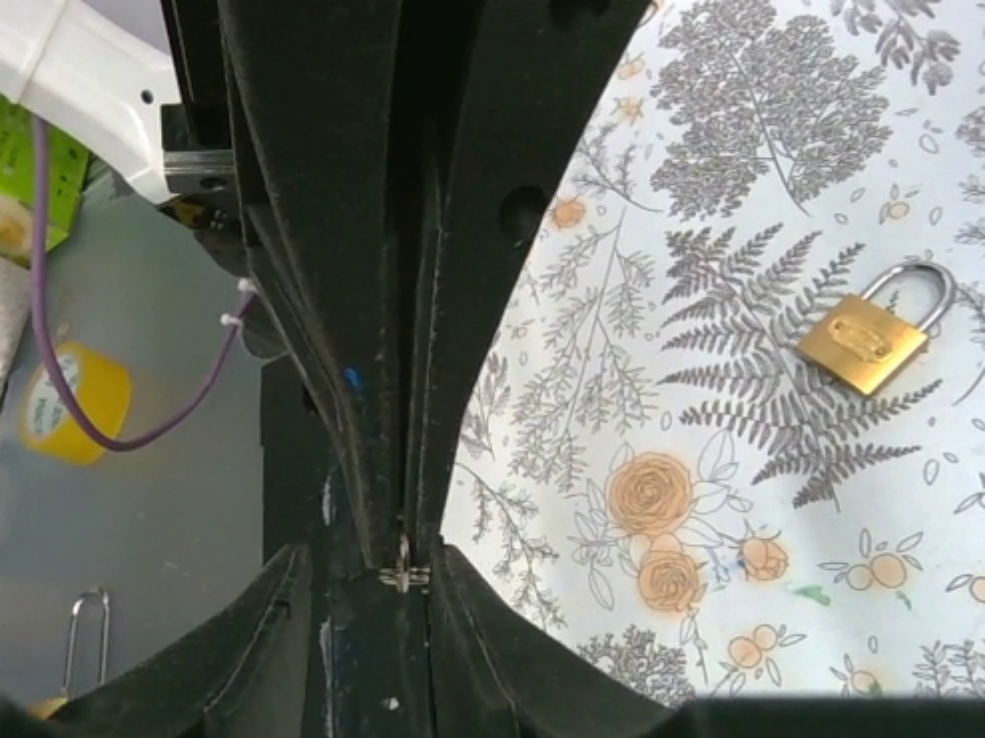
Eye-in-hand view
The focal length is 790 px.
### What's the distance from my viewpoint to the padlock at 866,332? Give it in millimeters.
312 mm.

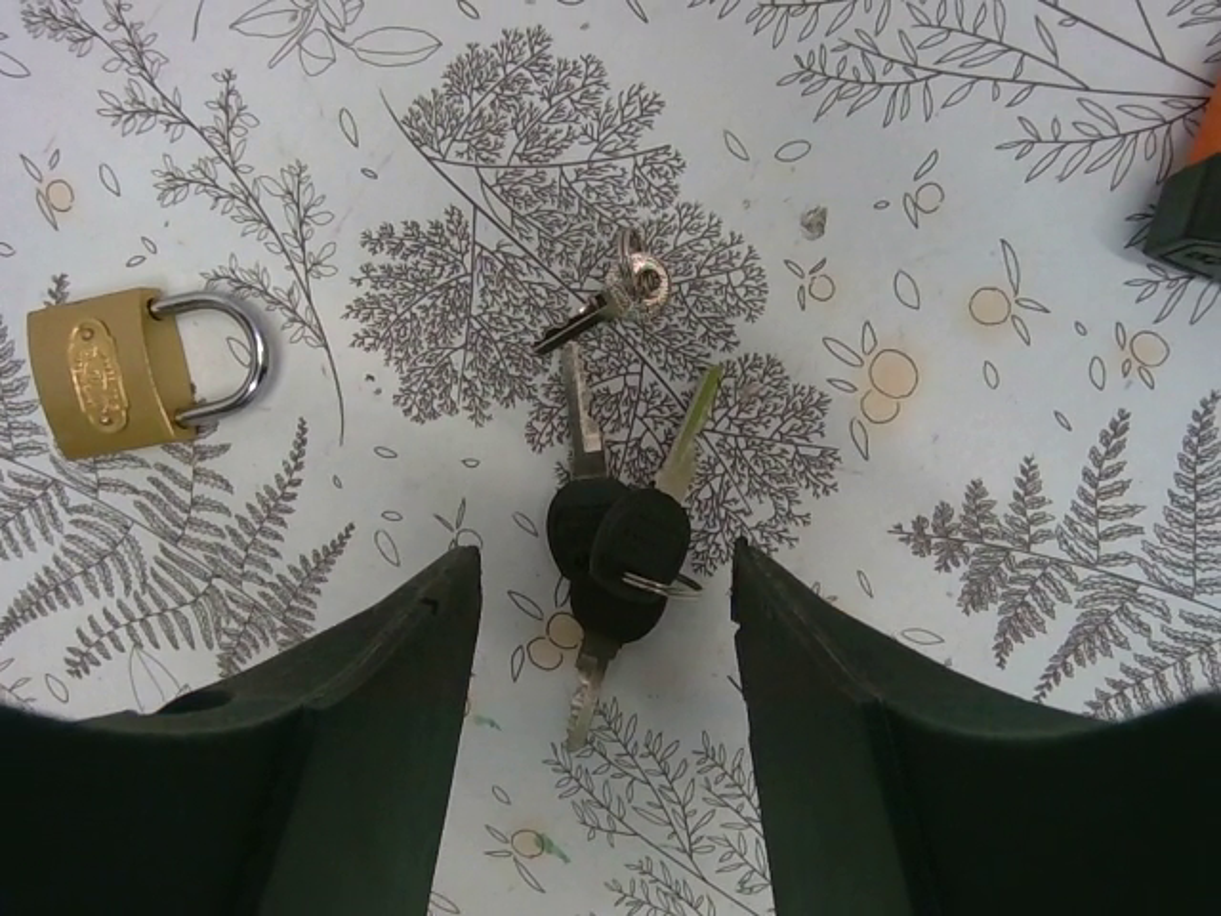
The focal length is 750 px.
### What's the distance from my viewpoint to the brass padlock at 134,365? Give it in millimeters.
173 mm.

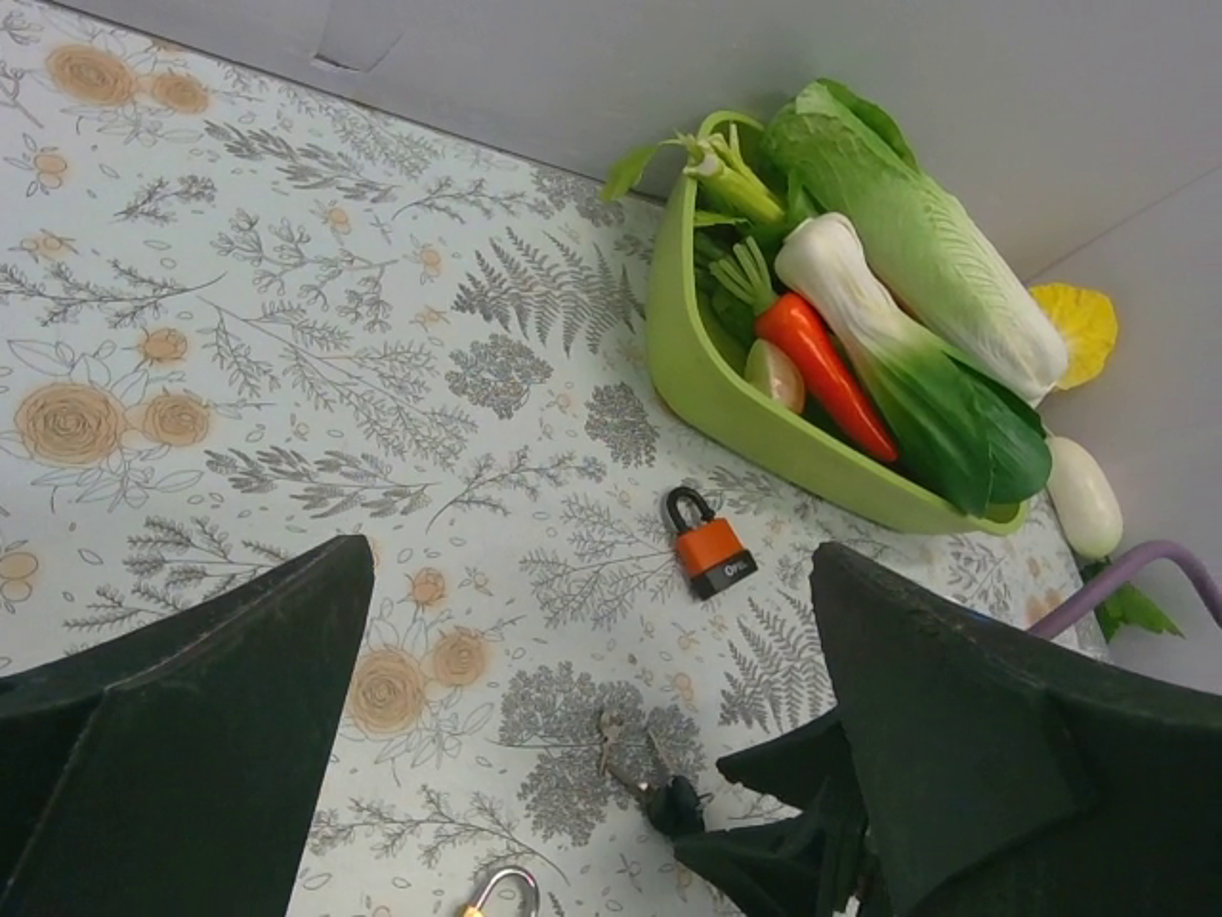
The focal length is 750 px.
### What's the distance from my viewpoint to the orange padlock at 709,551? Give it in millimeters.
469 mm.

